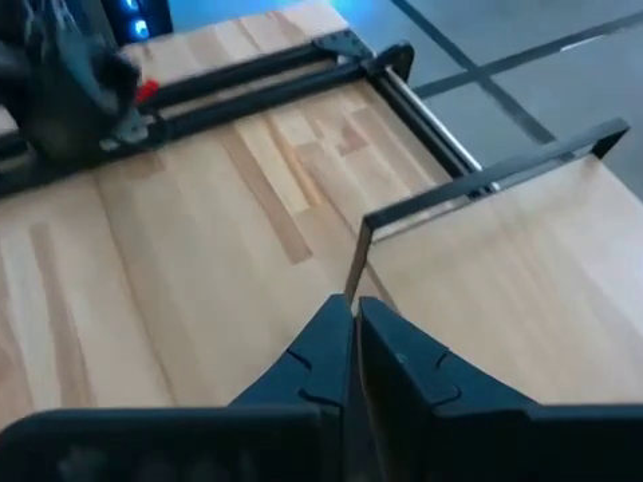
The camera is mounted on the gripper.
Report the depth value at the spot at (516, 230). 272 mm
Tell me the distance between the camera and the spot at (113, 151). 467 mm
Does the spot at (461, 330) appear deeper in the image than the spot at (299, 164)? No
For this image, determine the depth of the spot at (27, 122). 226 mm
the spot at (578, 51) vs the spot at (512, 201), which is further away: The spot at (578, 51)
